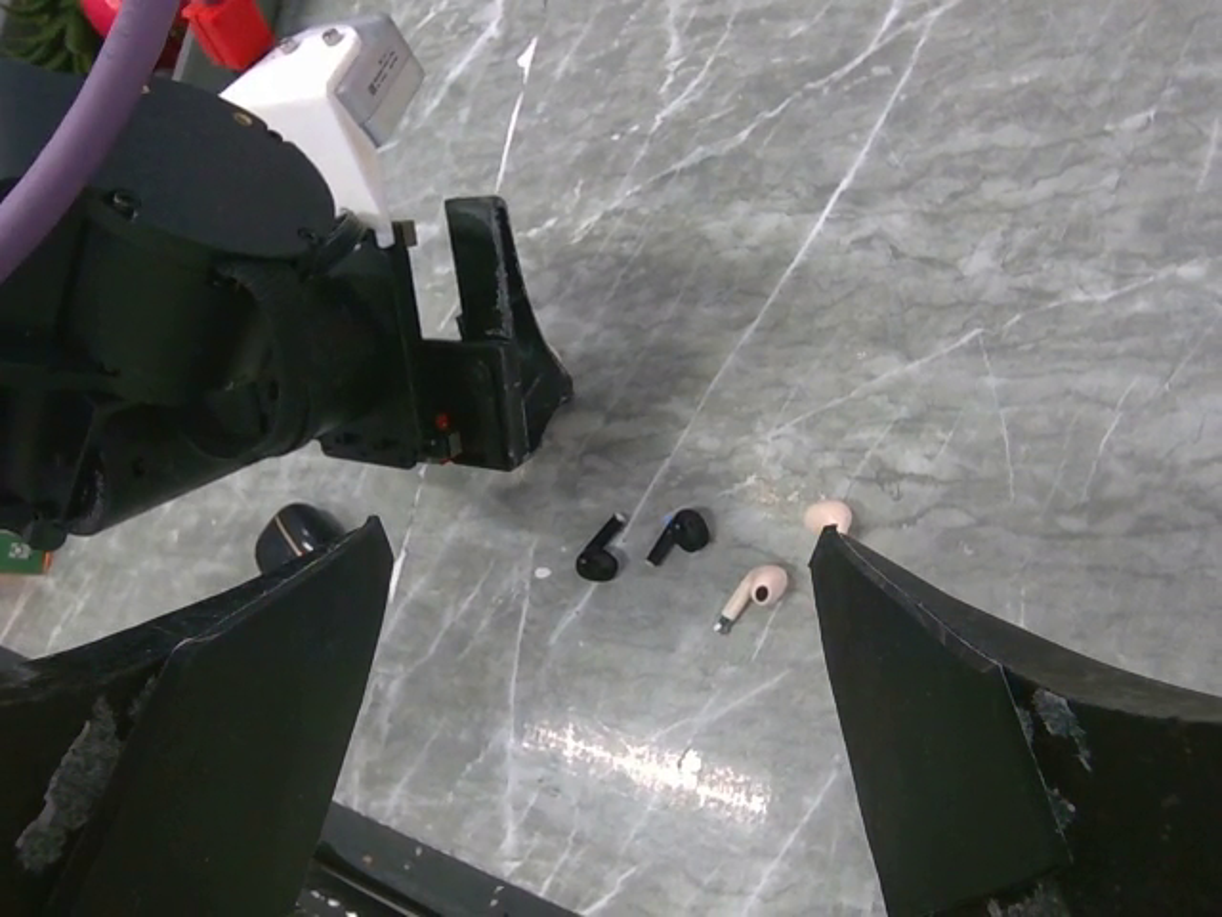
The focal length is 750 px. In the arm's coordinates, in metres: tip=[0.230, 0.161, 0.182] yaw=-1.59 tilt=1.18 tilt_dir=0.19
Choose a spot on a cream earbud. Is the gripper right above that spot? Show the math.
Cream earbud: at (766, 583)
Where the gripper would land: (805, 600)
Gap right in the picture ≈ -0.013 m
Gap up in the picture ≈ 0.006 m
Picture right, in the arm's axes = (cos(yaw), sin(yaw)) = (cos(-1.59), sin(-1.59)) = (-0.019, -1.000)
Picture up, in the arm's axes = (-sin(yaw), cos(yaw)) = (1.000, -0.019)
Move = gap right × picture right + gap up × picture up = -0.013 × (-0.019, -1.000) + 0.006 × (1.000, -0.019) = (0.006, 0.013) m
Target = tip + move = (0.230, 0.161) + (0.006, 0.013) = (0.236, 0.174) m
Distance to move = √(0.006² + 0.013²) = 0.014 m
Lined up (within 0.02 m)? 0.014 < 0.02, so yes
